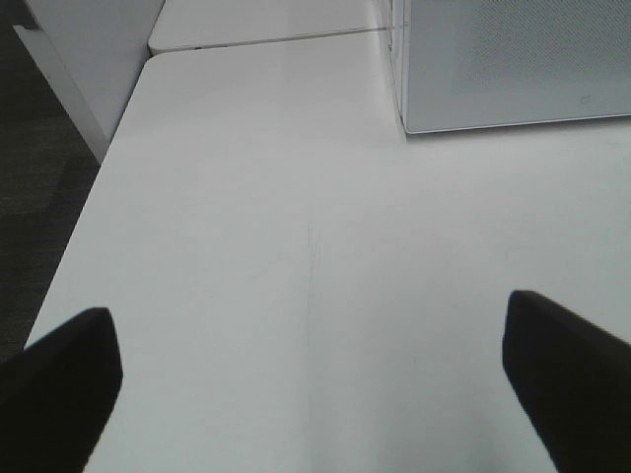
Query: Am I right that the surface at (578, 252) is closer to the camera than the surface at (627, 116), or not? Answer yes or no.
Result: Yes
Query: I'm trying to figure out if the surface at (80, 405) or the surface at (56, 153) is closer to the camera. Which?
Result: The surface at (80, 405)
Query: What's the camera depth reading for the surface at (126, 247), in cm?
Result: 49 centimeters
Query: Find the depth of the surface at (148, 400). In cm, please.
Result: 39 centimeters
